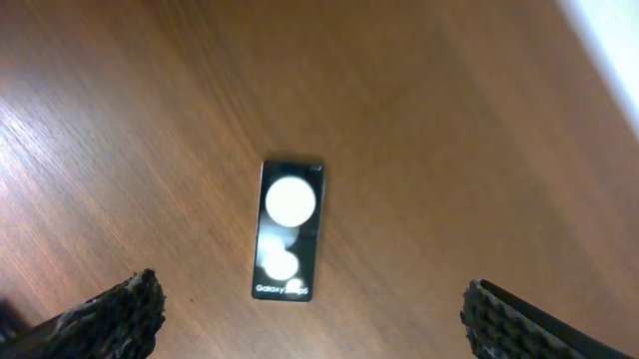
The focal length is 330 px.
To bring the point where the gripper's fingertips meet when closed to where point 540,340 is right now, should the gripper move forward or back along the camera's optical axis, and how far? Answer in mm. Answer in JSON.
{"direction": "back", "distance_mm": 28}

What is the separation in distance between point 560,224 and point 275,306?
0.371m

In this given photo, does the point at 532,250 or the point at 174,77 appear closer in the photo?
the point at 174,77

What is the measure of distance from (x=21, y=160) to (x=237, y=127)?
0.769 feet

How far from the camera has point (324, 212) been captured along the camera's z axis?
0.380 metres

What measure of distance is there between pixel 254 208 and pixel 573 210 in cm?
39.9

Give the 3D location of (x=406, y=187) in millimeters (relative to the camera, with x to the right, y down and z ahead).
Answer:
(103, 9, 387)

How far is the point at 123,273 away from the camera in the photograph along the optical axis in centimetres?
36.4

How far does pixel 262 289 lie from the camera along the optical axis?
376mm

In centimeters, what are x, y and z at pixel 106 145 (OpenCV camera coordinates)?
(-23.6, -3.9, 35.5)

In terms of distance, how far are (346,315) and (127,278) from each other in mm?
257

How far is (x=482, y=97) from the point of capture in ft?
1.277

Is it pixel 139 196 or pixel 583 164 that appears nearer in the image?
pixel 139 196

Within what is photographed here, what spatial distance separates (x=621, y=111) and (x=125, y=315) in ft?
1.807

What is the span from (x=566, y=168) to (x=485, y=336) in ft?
1.363

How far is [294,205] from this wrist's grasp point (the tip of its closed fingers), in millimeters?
280

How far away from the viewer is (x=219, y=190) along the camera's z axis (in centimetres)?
36.8

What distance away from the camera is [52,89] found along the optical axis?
0.347 m

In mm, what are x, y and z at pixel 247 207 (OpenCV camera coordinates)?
(-84, 31, 372)

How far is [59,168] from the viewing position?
0.352 m

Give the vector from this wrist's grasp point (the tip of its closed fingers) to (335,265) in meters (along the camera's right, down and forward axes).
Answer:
(0.020, 0.067, 0.289)

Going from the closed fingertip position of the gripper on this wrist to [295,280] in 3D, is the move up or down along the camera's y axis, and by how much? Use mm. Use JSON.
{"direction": "down", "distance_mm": 83}

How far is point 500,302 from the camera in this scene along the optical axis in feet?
0.269

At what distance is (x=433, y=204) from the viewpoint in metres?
0.392
